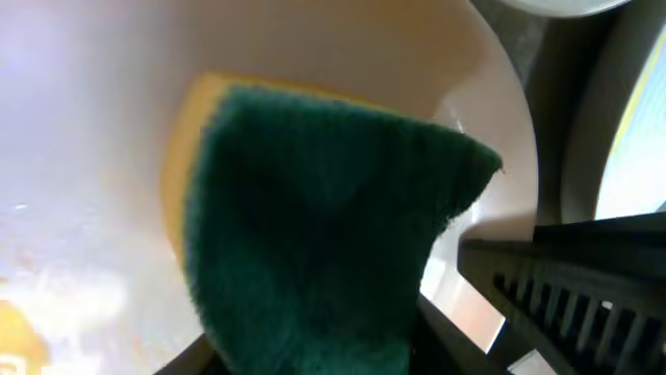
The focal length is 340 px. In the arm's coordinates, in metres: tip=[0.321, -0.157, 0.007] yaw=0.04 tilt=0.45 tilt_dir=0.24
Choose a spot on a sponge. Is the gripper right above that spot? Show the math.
Sponge: pixel (311, 229)
Going straight down, the gripper lands at: (330, 308)
Offset right in the image ~ -0.013 m
Offset up in the image ~ 0.037 m
Image right, in the arm's axes = (cos(yaw), sin(yaw)) = (cos(0.04), sin(0.04)) = (0.999, 0.040)
Image up, in the arm's axes = (-sin(yaw), cos(yaw)) = (-0.040, 0.999)
Move = offset right * image right + offset up * image up = -0.013 * (0.999, 0.040) + 0.037 * (-0.040, 0.999) = (-0.014, 0.036) m
New position = tip + move = (0.321, -0.157) + (-0.014, 0.036) = (0.307, -0.121) m
Distance to move = sqrt((-0.014)**2 + 0.036**2) = 0.039 m
Lined up (within 0.02 m)? 0.039 >= 0.02, so no
